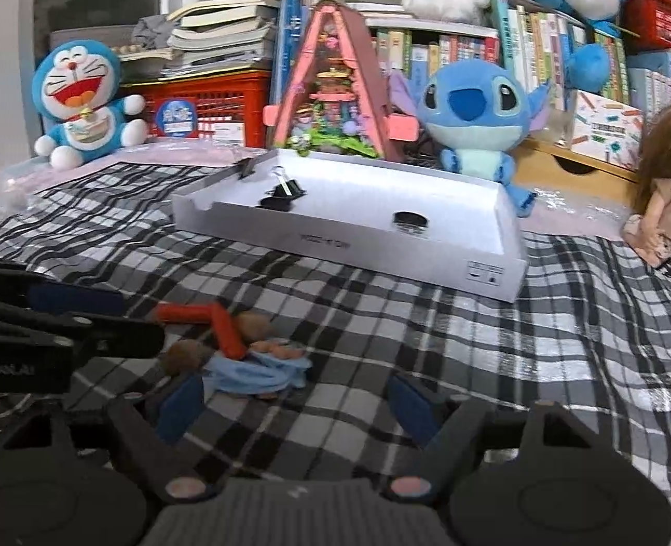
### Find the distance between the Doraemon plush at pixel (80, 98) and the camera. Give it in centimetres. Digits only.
51.3

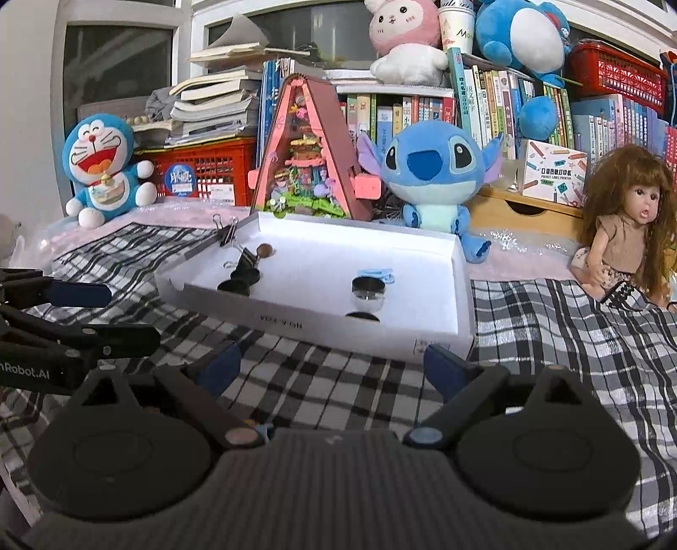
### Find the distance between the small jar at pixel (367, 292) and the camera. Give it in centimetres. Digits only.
30.9

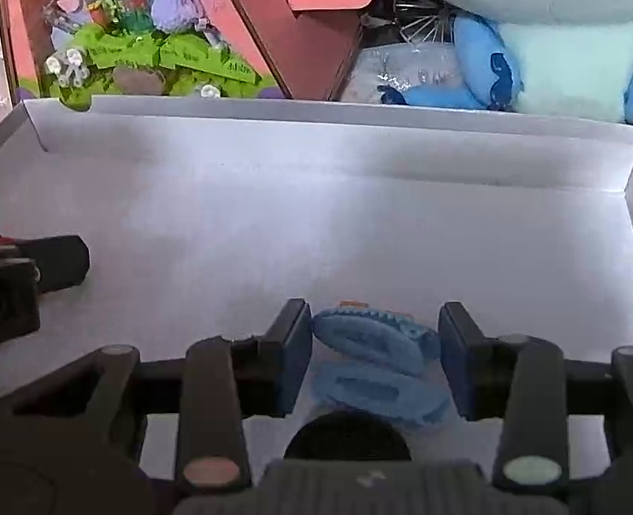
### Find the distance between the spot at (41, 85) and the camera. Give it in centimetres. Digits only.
25.9

